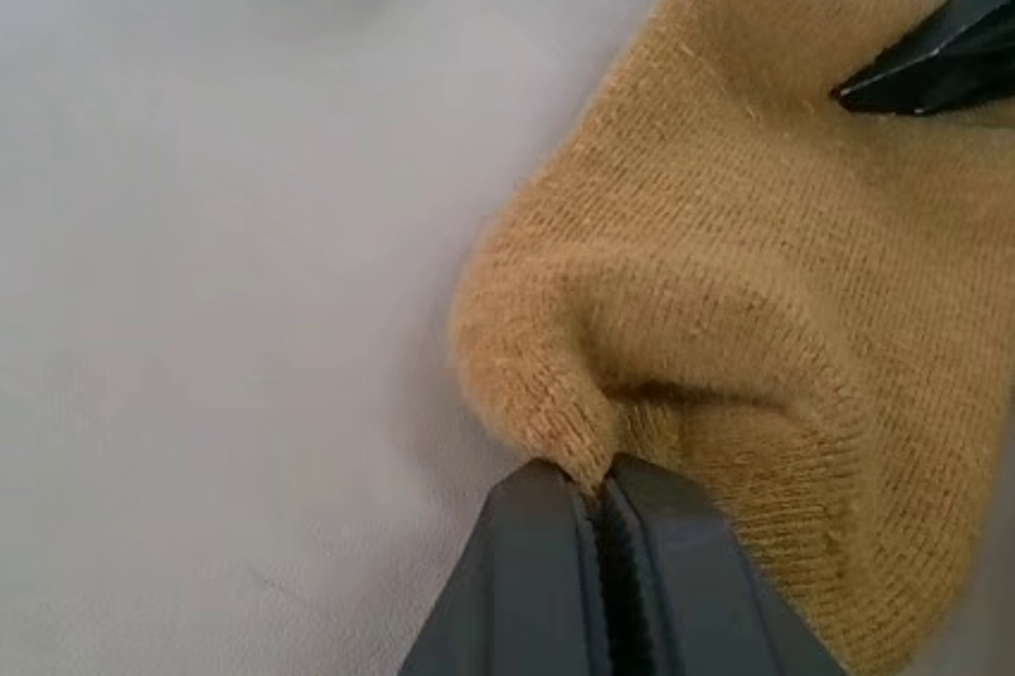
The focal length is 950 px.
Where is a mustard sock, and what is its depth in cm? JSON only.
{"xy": [758, 287], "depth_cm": 11.0}
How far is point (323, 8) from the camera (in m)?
0.17
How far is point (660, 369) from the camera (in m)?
0.11
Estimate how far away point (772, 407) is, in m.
0.11
